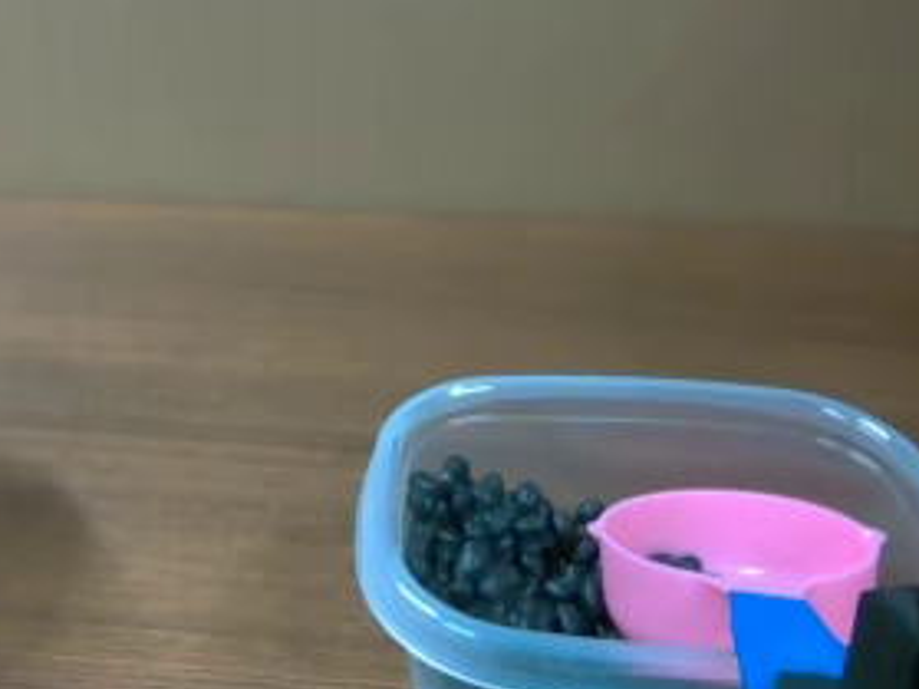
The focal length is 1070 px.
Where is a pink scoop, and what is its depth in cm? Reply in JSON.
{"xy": [782, 545], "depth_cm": 31.5}
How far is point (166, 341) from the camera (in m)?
0.499
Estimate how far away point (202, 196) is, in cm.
64.7
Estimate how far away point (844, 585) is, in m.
0.266
